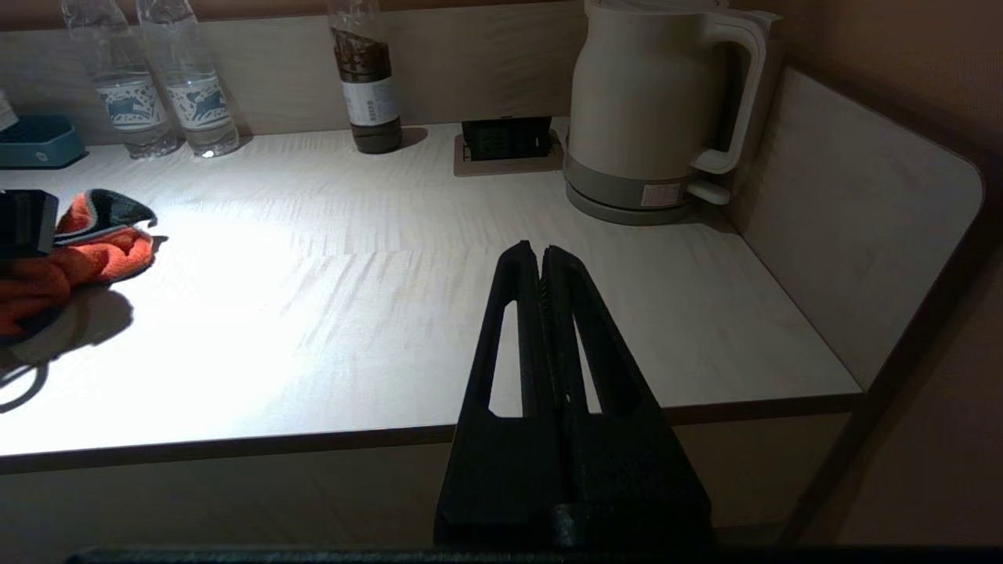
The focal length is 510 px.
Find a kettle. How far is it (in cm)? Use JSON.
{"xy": [642, 157], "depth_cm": 45.4}
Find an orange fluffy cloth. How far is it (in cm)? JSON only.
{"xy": [103, 249], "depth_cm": 44.8}
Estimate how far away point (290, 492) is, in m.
0.350
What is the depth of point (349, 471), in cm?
34.1
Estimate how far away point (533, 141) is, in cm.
63.3
